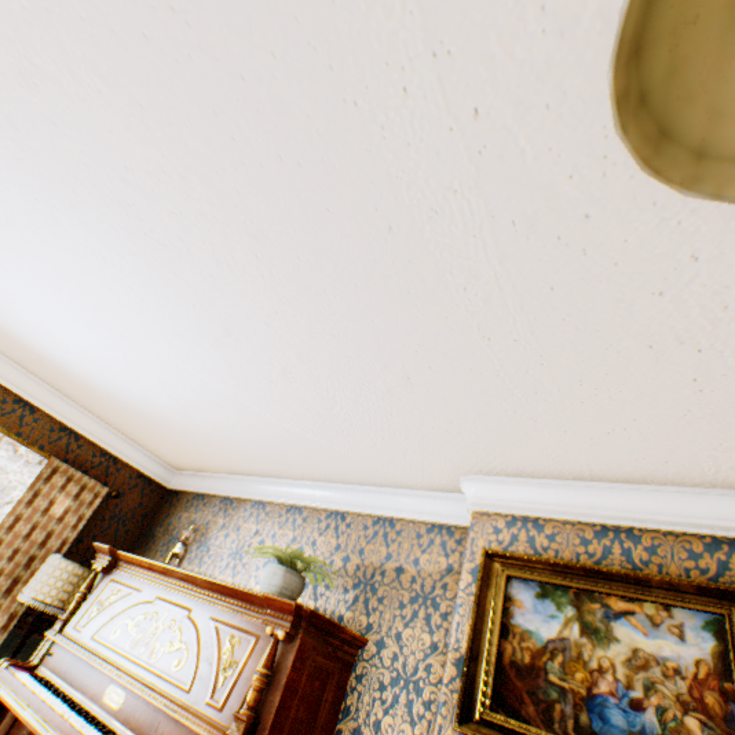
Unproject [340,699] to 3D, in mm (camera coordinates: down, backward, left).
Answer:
(2263, -2971, 186)

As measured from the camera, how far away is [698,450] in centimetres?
227

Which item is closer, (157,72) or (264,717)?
(157,72)

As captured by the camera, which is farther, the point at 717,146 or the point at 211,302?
the point at 211,302

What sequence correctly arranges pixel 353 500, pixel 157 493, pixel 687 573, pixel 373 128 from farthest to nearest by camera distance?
pixel 157 493
pixel 353 500
pixel 687 573
pixel 373 128

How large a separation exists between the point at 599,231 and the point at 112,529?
229 inches

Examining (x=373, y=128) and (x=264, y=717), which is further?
(x=264, y=717)

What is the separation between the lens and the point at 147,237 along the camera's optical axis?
7.46 ft

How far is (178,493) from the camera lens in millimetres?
5647

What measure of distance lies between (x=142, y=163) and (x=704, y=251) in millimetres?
2186

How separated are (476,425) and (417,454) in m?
0.69

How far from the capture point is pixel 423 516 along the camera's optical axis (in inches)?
145

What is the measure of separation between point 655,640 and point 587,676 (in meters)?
0.39

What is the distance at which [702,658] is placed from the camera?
214cm

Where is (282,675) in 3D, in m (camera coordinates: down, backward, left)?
(1.85, -2.61, 0.51)

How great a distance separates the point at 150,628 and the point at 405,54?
154 inches

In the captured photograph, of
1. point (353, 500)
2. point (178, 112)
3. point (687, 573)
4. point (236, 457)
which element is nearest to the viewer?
point (178, 112)

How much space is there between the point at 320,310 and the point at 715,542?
8.13ft

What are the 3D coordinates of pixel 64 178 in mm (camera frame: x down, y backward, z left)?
(-919, -2121, 1477)

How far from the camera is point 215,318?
8.77 feet

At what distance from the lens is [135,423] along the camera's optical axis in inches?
188

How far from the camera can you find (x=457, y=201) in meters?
1.60

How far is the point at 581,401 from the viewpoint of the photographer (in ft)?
7.36
